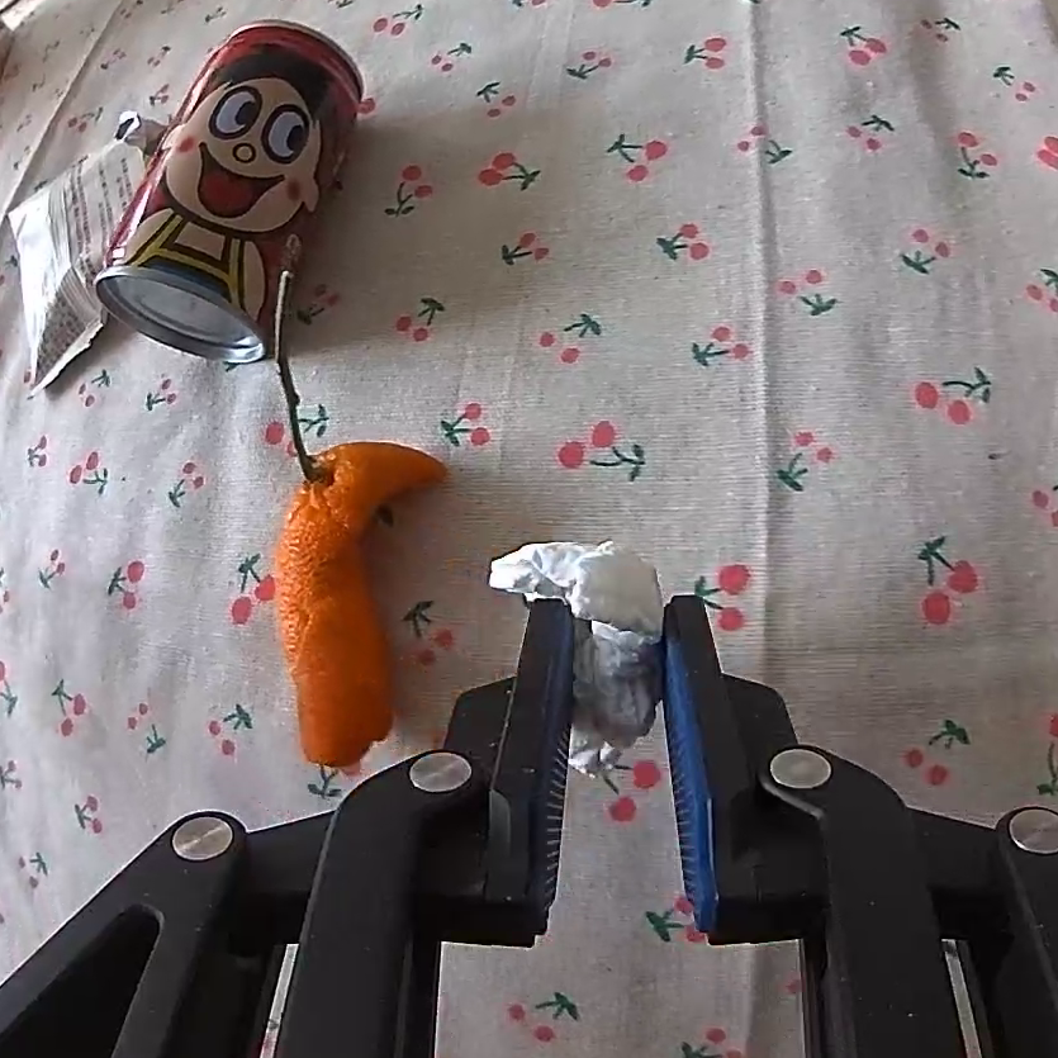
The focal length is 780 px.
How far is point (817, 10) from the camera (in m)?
0.210
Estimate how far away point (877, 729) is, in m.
0.139
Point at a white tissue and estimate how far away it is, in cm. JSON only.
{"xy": [610, 587], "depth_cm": 11.2}
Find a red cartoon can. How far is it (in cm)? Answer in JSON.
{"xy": [250, 152], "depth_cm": 17.2}
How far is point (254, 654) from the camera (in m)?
0.167
